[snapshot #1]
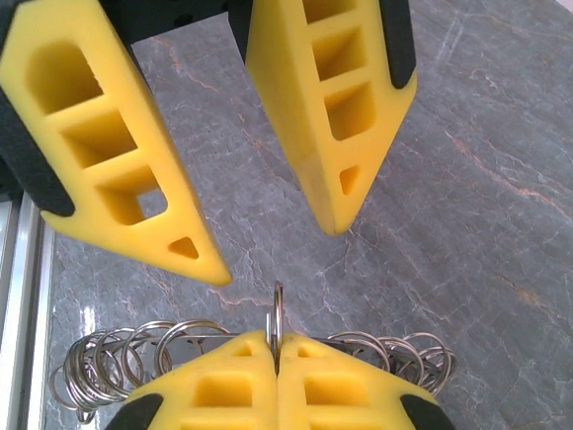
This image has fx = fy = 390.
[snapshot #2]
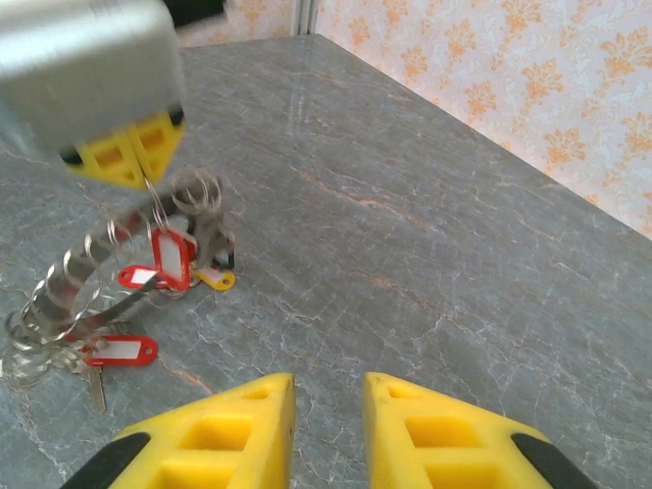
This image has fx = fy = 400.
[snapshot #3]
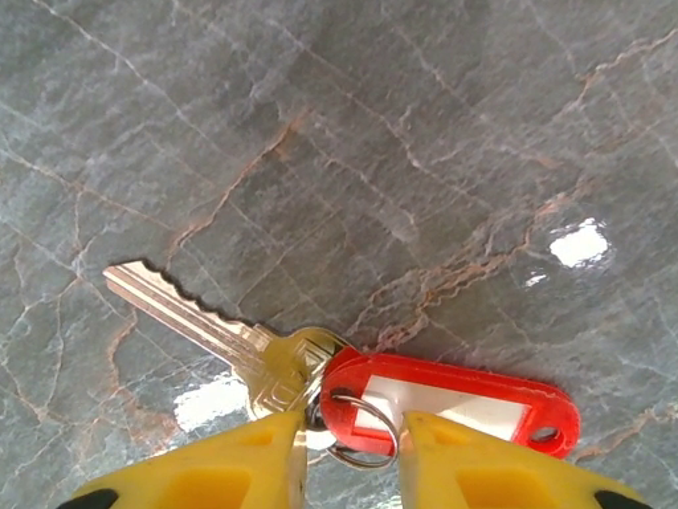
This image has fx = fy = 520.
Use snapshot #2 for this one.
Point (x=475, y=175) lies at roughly 0.521 meters from the camera.
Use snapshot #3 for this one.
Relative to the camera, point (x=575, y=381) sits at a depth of 0.094 meters.
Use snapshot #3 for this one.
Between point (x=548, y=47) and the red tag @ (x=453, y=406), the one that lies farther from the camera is the red tag @ (x=453, y=406).
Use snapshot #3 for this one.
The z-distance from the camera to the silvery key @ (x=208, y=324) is 0.096 meters.
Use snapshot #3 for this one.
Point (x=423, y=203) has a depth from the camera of 0.084 meters.
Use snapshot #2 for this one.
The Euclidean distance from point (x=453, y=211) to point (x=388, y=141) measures 0.150 meters.
